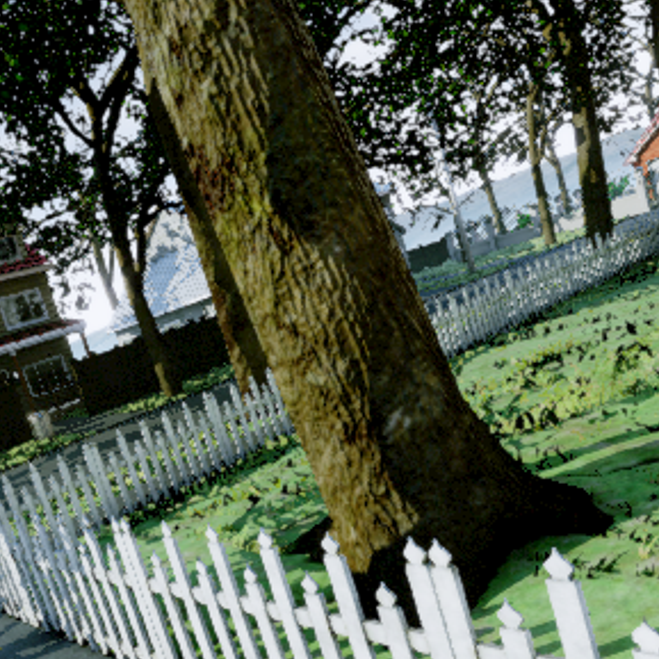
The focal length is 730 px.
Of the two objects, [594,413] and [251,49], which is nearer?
[251,49]

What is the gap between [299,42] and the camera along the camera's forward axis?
191 inches

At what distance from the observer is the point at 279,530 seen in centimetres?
672

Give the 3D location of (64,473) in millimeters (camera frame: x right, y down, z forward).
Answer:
(-3239, 1749, 8372)

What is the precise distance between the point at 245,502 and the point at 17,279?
25.3 meters

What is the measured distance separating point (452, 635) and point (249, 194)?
2.97 m

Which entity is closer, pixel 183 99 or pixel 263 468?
pixel 183 99

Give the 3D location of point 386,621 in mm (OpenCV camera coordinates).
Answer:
(220, 1176, 2880)

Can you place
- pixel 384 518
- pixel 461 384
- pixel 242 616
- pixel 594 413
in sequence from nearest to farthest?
pixel 242 616 → pixel 384 518 → pixel 594 413 → pixel 461 384

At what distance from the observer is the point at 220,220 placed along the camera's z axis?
4.92 meters

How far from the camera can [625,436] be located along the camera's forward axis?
6.47 meters

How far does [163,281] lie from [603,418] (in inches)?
1546

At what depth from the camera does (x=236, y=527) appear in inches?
282

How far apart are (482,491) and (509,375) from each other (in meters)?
5.67

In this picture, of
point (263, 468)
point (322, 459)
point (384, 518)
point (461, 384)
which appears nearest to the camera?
point (384, 518)

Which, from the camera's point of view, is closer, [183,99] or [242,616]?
[242,616]

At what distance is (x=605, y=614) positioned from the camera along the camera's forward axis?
392cm

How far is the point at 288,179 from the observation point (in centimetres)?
466

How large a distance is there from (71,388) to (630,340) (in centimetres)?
2523

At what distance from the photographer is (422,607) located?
2.73 metres

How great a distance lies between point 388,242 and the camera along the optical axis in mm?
4925

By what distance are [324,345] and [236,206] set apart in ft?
3.46

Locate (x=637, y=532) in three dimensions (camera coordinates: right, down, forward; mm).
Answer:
(1834, 1270, 4726)
